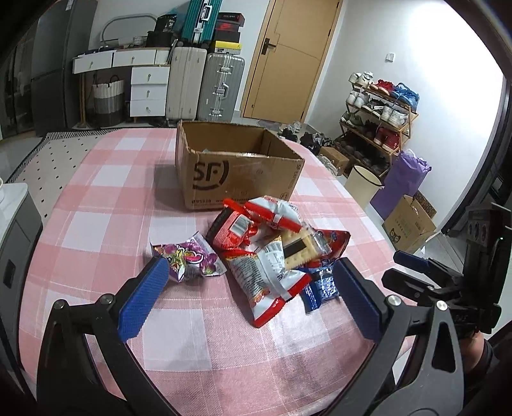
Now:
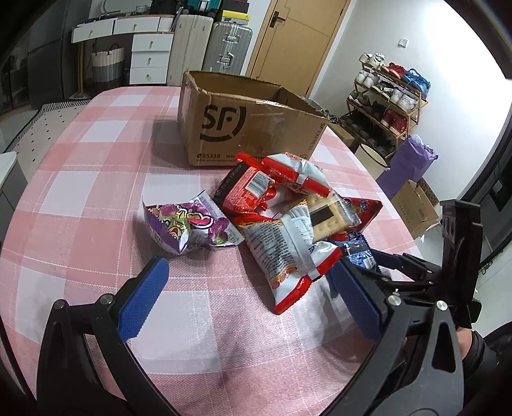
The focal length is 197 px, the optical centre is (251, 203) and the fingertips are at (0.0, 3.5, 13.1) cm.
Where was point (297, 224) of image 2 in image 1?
[269, 258]
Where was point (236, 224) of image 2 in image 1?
[223, 258]
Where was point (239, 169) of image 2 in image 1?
[224, 214]
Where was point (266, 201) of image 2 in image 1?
[248, 238]
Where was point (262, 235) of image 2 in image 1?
[243, 266]
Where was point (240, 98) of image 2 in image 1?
[222, 153]
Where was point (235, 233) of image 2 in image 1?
[221, 266]
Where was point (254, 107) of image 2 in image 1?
[235, 160]
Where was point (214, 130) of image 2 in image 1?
[204, 181]
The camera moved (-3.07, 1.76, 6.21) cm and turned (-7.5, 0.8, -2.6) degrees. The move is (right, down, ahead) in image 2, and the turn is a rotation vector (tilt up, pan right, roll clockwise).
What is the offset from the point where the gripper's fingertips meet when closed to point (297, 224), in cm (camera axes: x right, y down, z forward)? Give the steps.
In image 1: (269, 258)
Lens distortion: small
Corrected for the turn = (269, 258) rotated by (7.5, -0.8, 2.6) degrees = (264, 232)
Shift in x = 264 - 297 = -33 px
Pixels from centre = 264 - 251 = 13 px
Depth = (focal length * move right - pixels from centre * move ahead) / shift = (197 * (-3.07) - 13 * 6.21) / (-33) = (-604.79 - 80.73) / (-33) = -685.52 / (-33) = 20.8 cm
Right of the camera ≈ 5.0 cm
Down from the camera ≈ 2.3 cm
Offset = (right, down, depth) - fingertips = (5.0, 2.3, 20.8) - (0.0, 3.5, 13.1) = (5.0, -1.2, 7.7) cm
Between the fingers? no
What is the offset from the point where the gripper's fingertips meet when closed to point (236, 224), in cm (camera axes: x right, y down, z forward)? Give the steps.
In image 1: (223, 258)
Lens distortion: small
Corrected for the turn = (223, 258) rotated by (7.5, -0.8, 2.6) degrees = (219, 230)
Shift in x = 219 - 236 = -17 px
Pixels from centre = 219 - 251 = -32 px
Depth = (focal length * move right - pixels from centre * move ahead) / shift = (197 * (-3.07) - (-32) * 6.21) / (-17) = (-604.79 - (-198.72)) / (-17) = -406.07 / (-17) = 23.9 cm
Right of the camera = (x - centre x) * depth / focal length = (236 - 251) * 23.9 / 197 = -1.8 cm
Down from the camera = (y - centre y) * depth / focal length = (224 - 203) * 23.9 / 197 = 2.5 cm
Offset = (right, down, depth) - fingertips = (-1.8, 2.5, 23.9) - (0.0, 3.5, 13.1) = (-1.8, -1.0, 10.8) cm
Between the fingers? no
